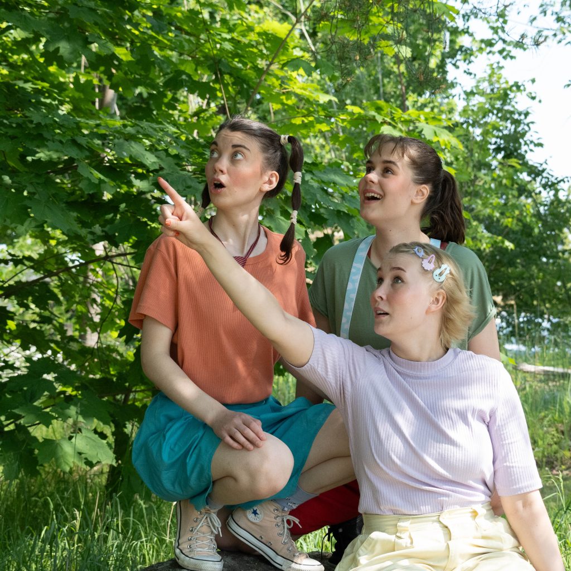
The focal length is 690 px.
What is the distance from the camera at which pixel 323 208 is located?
341 cm

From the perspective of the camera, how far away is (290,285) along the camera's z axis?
7.66 ft

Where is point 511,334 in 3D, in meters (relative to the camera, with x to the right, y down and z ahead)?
(4.19, 0.91, 12.85)

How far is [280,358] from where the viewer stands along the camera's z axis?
3.17m

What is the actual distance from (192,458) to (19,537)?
177 cm

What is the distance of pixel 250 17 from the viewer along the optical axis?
763 cm

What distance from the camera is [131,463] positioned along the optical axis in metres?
3.45

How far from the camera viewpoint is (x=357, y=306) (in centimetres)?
244

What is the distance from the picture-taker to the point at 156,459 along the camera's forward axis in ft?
6.73

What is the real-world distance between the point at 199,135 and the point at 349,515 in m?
2.88

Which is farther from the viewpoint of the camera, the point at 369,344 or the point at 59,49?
the point at 59,49

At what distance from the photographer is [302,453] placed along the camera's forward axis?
2.12 metres

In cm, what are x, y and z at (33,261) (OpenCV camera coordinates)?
(-156, -15, 427)

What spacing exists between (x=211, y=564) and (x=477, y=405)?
879 millimetres

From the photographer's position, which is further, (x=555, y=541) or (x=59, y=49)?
(x=59, y=49)

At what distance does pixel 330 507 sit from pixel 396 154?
1227mm

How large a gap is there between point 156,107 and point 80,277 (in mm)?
1677

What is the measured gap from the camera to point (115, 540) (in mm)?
2957

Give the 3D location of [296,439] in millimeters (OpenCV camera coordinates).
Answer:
(34, 474, 2133)

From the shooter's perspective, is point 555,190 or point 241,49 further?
point 555,190

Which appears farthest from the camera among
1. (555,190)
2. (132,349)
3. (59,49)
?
(555,190)

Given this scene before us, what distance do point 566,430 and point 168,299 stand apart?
476 centimetres

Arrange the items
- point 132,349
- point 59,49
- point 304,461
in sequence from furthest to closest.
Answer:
point 132,349, point 59,49, point 304,461
